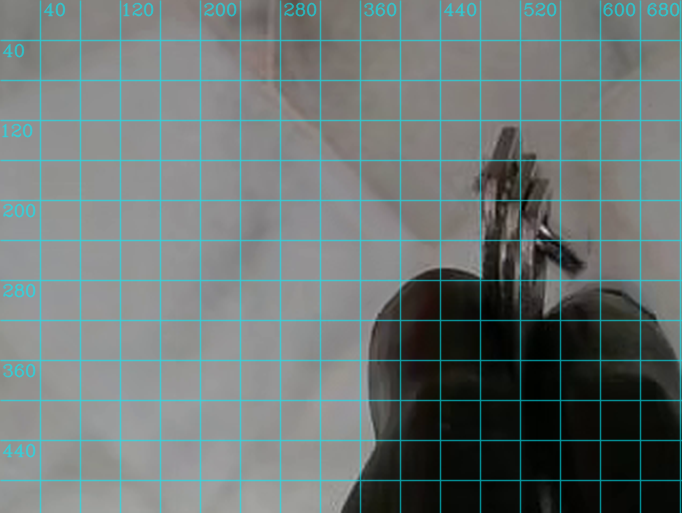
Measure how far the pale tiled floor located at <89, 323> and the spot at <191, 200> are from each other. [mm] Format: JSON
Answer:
{"value_mm": 127}
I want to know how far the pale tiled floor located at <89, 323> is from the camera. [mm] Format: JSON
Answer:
{"value_mm": 703}
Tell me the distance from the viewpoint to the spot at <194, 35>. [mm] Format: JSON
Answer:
{"value_mm": 676}
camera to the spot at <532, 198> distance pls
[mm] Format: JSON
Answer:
{"value_mm": 84}
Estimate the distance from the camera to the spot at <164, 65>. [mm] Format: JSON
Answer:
{"value_mm": 681}
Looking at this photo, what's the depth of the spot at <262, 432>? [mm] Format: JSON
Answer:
{"value_mm": 678}
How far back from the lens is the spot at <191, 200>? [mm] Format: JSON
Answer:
{"value_mm": 682}
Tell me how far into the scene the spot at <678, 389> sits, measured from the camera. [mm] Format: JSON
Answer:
{"value_mm": 76}
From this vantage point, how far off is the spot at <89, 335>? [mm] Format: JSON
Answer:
{"value_mm": 704}
